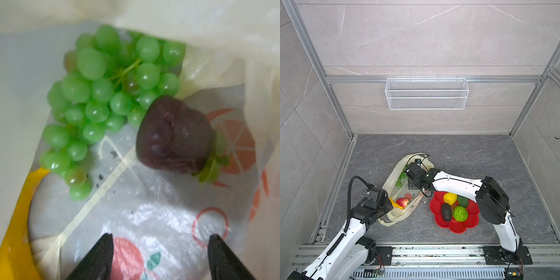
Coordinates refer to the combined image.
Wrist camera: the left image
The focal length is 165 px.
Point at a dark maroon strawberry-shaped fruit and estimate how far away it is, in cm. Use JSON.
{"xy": [173, 135], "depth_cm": 10.5}
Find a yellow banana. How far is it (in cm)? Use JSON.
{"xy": [15, 242], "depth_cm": 16.0}
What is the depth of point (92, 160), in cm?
17.3
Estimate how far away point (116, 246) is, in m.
0.160
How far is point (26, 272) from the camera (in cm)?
15.8
